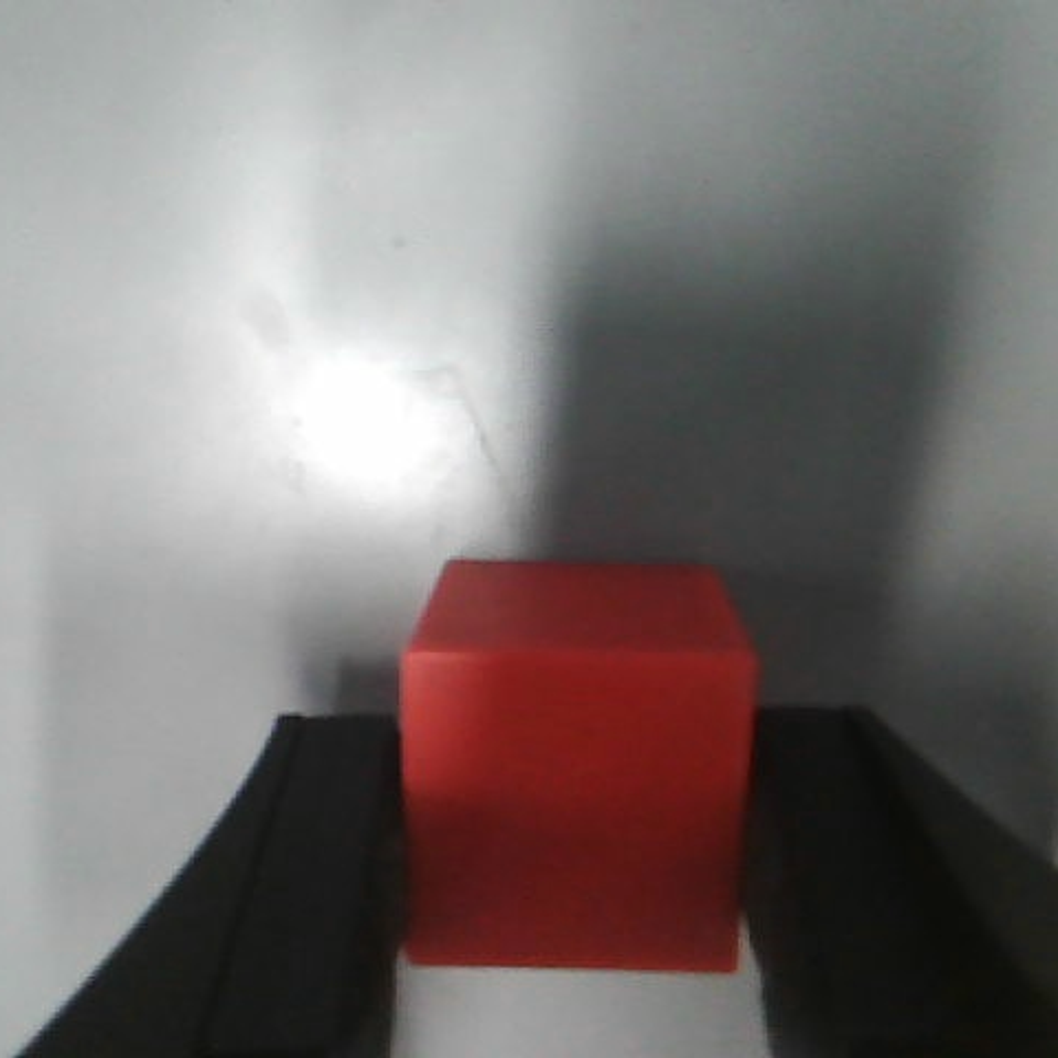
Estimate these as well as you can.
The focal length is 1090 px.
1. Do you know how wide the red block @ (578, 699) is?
33mm
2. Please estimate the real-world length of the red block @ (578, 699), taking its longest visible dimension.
46mm
